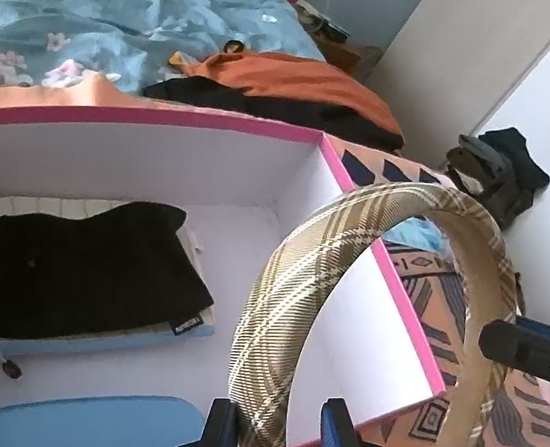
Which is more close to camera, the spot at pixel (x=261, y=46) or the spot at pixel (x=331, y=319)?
The spot at pixel (x=331, y=319).
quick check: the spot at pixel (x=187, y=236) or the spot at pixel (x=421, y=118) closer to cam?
The spot at pixel (x=187, y=236).
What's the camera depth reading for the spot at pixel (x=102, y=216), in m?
0.301 meters.
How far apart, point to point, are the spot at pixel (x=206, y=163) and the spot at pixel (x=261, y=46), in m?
0.790 meters.
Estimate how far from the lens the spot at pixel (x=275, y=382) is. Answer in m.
0.099 meters.
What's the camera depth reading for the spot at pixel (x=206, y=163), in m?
0.346 meters.
